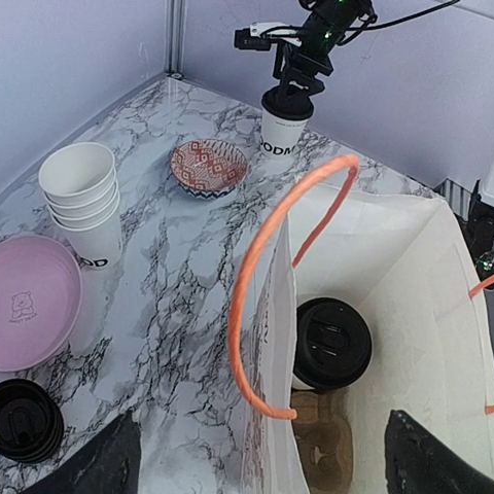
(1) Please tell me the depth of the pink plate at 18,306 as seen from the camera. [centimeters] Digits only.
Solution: 38.7
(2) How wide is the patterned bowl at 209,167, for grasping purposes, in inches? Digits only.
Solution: 4.6
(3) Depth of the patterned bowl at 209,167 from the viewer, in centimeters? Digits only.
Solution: 56.3
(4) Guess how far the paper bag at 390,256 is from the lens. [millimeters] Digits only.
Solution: 282
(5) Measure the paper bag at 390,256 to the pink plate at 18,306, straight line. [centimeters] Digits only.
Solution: 45.4
